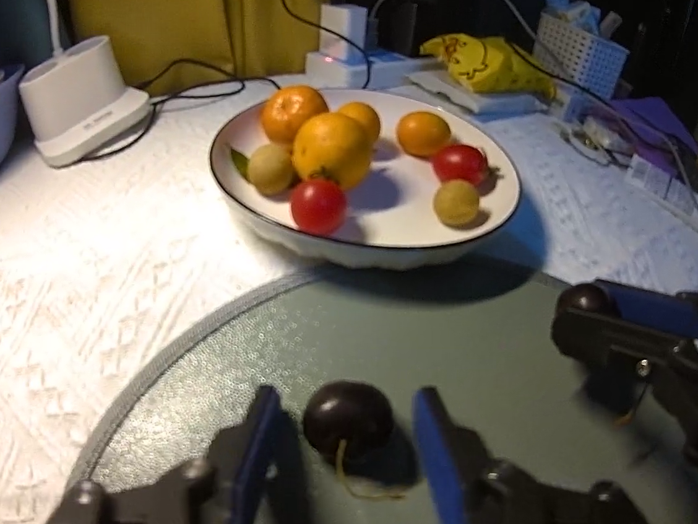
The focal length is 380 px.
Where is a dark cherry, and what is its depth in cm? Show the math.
Location: (342, 410)
Edges: (302, 427), (392, 412)
Apparent size = sqrt((392 - 302)^2 + (427 - 412)^2) = 91 px
Actual size ≈ 2.8 cm
Distance = focal length * actual size / apparent size = 380 * 2.8 / 91 = 11.7 cm
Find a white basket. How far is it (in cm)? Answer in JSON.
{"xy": [593, 61], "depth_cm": 31.3}
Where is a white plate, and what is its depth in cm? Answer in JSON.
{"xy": [390, 228], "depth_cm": 19.0}
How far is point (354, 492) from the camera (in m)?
0.113
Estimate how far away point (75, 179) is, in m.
0.209
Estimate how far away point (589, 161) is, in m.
0.292
